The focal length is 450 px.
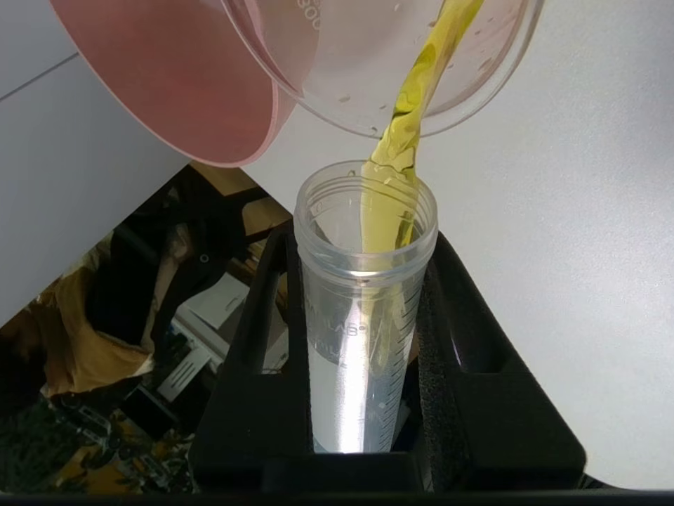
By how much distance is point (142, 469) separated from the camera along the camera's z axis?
254.0 centimetres

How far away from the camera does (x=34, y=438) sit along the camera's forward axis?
2843 millimetres

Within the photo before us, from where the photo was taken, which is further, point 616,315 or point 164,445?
point 164,445

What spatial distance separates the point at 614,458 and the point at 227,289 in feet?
8.350

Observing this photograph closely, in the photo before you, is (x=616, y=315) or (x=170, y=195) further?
(x=170, y=195)

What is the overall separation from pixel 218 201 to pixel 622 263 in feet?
3.514

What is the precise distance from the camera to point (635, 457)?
35.6 cm

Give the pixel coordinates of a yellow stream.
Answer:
[411,113]

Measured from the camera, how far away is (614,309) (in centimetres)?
26.2

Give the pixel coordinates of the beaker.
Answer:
(337, 62)

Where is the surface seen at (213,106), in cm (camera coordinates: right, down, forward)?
(-7.1, -8.4, 25.6)

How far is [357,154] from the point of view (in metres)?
0.295

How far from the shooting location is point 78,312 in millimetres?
1049

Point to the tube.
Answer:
(359,336)

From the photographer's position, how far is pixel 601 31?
0.170 m

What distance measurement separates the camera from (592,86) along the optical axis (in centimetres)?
18.5

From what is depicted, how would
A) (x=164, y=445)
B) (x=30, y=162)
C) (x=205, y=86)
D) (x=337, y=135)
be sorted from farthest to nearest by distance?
(x=164, y=445)
(x=30, y=162)
(x=337, y=135)
(x=205, y=86)

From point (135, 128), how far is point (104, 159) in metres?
0.054

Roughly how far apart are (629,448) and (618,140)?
0.273 metres

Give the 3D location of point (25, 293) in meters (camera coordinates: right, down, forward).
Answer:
(-0.431, 0.056, 0.605)
